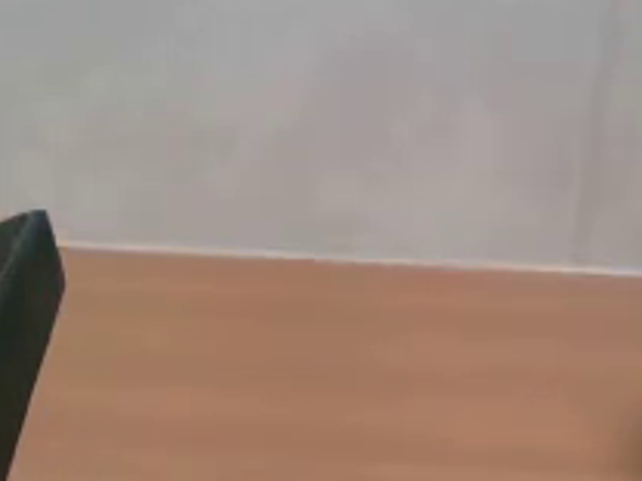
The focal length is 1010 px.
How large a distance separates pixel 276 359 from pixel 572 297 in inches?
12.24

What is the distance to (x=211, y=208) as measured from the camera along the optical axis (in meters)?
1.040

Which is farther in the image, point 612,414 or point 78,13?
point 78,13

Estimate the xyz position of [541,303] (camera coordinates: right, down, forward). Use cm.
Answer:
(20.9, 6.0, 93.3)

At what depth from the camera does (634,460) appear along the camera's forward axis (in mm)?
692

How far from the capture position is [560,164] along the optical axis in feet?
3.262

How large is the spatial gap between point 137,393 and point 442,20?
0.451 metres

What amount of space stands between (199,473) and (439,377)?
0.222 m

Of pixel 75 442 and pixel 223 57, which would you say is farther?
pixel 223 57

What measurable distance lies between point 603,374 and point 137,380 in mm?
378

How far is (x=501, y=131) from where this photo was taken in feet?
3.234

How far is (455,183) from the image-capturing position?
1011 millimetres

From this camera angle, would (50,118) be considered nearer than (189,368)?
No

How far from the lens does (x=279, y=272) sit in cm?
99.2

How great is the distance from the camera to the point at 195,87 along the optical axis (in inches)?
38.96

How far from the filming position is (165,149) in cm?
101.8

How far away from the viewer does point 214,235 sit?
3.451ft

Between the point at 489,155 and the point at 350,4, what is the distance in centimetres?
20.2

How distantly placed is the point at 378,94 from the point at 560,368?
1.082ft

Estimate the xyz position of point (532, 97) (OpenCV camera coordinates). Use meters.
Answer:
(0.206, -0.139, 0.969)

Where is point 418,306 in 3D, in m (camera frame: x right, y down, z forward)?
(0.090, 0.062, 0.921)
